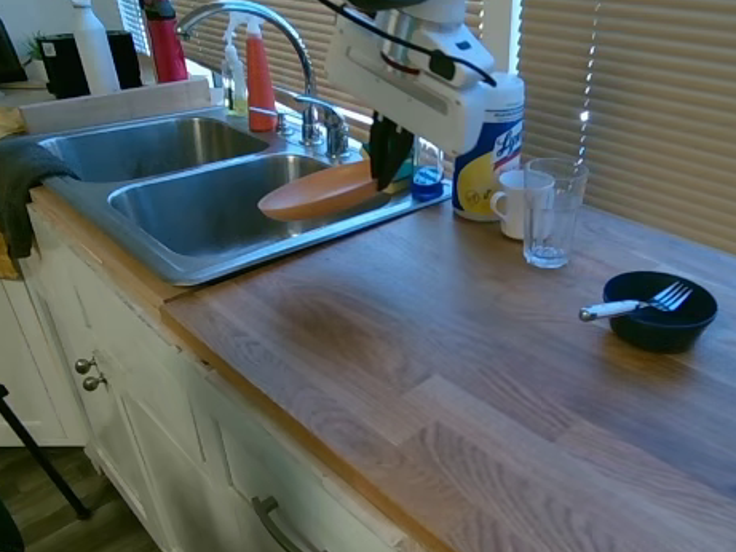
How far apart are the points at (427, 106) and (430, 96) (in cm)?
1.0
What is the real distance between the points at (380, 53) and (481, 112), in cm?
12.4
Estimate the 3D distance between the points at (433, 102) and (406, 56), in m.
0.06
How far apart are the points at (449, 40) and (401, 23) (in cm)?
5.0
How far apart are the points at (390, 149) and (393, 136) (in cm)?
1.7
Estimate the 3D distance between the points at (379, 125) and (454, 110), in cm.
11.4
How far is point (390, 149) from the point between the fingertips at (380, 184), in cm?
5.9
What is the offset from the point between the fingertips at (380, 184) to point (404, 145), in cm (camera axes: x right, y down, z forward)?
3.2, -3.6, -4.6
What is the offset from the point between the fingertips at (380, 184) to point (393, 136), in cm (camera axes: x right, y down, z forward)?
2.0, -4.3, -5.9
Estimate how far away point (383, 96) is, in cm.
70.0
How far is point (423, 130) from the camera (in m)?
0.69
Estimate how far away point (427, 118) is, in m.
0.68
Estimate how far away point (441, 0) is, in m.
0.61
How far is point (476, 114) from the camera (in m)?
0.66
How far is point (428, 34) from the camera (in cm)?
61.8
